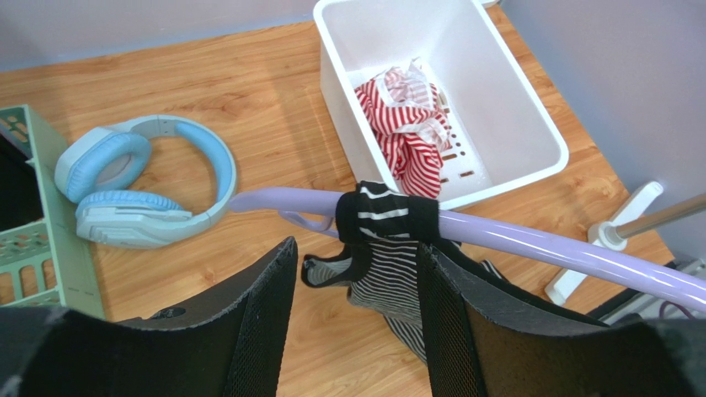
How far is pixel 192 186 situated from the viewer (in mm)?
538

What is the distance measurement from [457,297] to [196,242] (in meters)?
0.494

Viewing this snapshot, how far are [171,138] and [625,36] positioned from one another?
2.726 feet

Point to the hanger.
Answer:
(513, 240)

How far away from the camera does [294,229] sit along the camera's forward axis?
546mm

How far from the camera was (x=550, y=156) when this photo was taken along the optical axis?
502 millimetres

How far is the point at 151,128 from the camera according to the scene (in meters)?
0.514

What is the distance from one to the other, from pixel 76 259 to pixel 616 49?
37.58 inches

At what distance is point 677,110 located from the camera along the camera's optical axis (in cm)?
63.2

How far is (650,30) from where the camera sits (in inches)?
24.89

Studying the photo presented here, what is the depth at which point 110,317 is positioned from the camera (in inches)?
17.85

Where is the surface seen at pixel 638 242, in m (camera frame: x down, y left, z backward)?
(0.077, -0.533, -0.673)

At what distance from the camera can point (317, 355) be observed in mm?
488

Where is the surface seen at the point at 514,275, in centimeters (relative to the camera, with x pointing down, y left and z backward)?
(12.2, -26.0, -59.4)

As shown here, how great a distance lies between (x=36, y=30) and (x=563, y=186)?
35.86 inches

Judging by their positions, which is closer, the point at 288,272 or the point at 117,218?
the point at 288,272

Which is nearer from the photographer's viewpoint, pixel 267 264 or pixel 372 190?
pixel 267 264

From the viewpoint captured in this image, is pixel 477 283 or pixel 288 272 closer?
pixel 477 283
